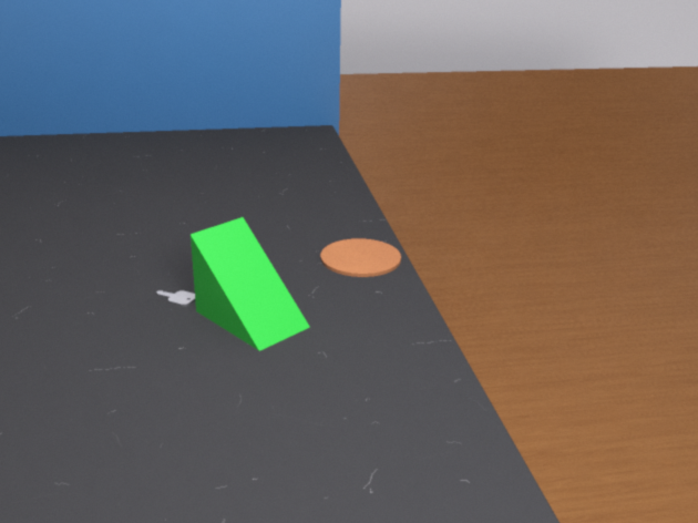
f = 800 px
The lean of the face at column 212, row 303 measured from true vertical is 0 degrees.
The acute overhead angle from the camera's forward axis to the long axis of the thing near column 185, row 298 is 66 degrees.
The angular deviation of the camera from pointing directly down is 64 degrees.
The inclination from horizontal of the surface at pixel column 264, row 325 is 40 degrees.
